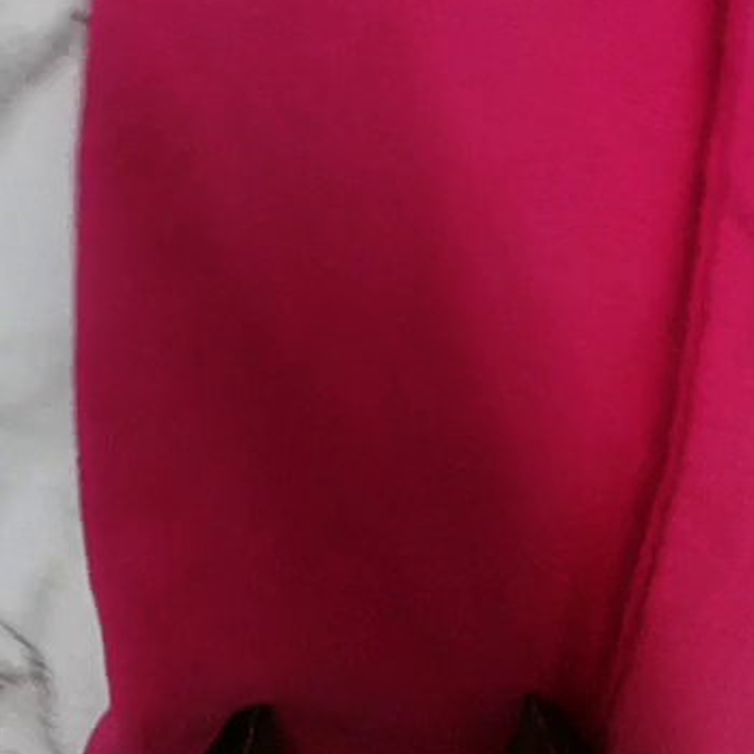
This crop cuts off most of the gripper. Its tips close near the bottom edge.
The Euclidean distance from the gripper fingertips to the pink garment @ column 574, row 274 is 0.067m.
